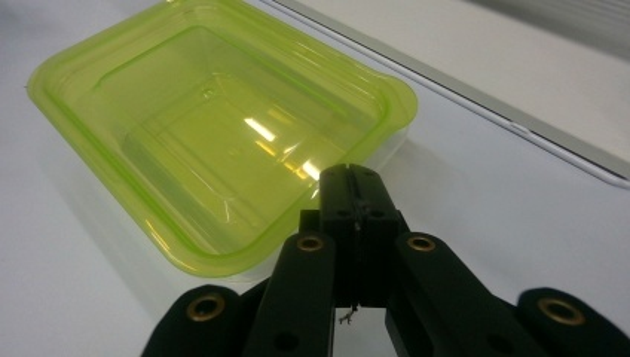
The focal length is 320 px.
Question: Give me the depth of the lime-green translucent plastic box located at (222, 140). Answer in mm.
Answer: 184 millimetres.

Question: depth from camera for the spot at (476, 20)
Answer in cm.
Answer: 21.7 centimetres.

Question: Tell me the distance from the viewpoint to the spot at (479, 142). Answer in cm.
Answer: 18.1 centimetres.

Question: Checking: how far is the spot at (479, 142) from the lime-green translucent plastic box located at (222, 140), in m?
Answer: 0.145 metres.

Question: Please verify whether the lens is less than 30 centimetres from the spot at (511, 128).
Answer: Yep.

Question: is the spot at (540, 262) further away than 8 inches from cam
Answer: Nope.

